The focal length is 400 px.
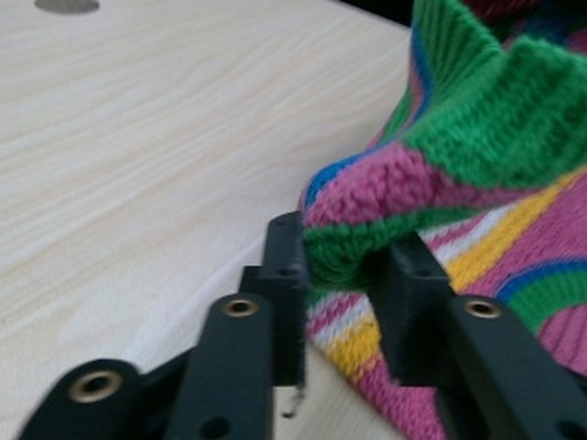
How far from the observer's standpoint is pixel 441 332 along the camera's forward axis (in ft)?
0.241

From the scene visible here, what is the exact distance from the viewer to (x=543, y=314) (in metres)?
0.182

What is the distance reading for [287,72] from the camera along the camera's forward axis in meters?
0.316

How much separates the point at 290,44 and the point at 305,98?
9.3 cm

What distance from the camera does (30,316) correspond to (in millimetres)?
147

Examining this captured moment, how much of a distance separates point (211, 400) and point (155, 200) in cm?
16.1

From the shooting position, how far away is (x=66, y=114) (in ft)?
0.769

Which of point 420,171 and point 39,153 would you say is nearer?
point 420,171

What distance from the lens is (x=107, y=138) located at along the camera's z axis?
0.739 ft

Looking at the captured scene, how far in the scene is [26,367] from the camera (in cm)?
13.4

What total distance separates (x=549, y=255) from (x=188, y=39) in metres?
0.305

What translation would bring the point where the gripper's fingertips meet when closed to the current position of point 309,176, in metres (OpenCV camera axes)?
(-0.003, -0.032, 0.116)

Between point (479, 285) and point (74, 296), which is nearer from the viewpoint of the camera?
point (74, 296)

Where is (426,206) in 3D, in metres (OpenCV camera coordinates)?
(0.027, -0.003, 0.080)

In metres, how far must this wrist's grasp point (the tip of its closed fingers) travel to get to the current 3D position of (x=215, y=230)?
0.091

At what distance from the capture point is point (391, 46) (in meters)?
0.390

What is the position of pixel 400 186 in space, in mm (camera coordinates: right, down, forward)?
(22, -7, 80)

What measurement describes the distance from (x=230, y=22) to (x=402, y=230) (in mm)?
347

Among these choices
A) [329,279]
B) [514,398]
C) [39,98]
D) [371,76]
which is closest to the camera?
[514,398]

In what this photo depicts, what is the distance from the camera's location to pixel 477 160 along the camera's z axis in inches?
2.85

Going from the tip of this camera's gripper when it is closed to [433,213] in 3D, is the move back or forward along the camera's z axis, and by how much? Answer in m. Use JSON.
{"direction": "back", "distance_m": 0.031}

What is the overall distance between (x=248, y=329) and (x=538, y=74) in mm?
63

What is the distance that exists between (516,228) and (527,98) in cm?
17.3

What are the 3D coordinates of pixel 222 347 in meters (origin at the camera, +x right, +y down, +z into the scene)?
(-0.011, 0.020, 0.062)

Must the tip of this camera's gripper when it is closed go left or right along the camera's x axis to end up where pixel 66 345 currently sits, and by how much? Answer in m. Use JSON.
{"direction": "left", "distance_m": 0.092}

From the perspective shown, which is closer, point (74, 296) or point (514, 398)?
point (514, 398)

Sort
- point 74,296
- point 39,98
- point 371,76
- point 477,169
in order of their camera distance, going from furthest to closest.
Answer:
point 371,76 → point 39,98 → point 74,296 → point 477,169
